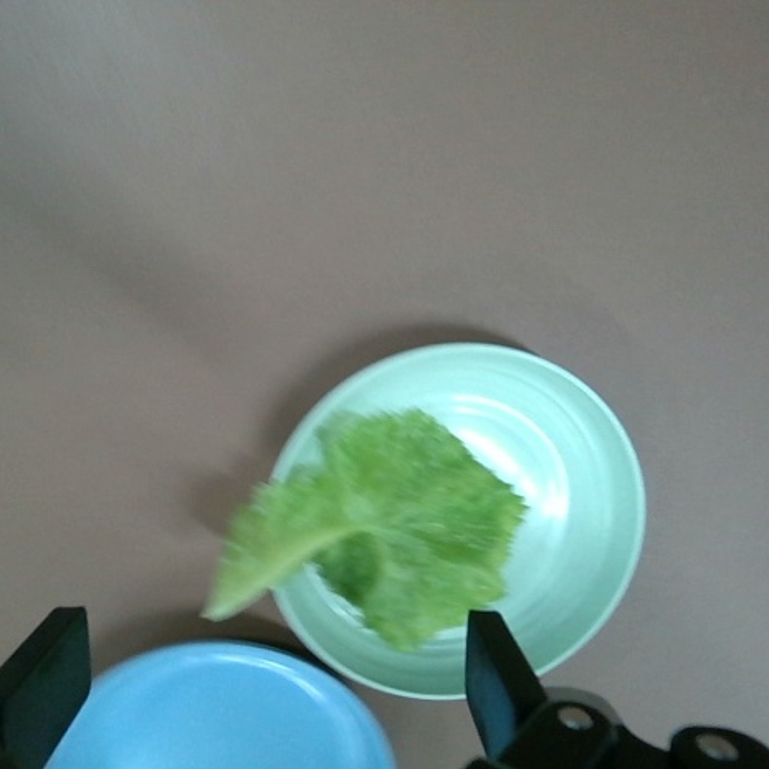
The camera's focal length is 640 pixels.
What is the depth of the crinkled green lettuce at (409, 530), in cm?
34.8
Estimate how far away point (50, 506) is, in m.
0.347
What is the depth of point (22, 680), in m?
0.118
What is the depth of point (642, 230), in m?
0.330
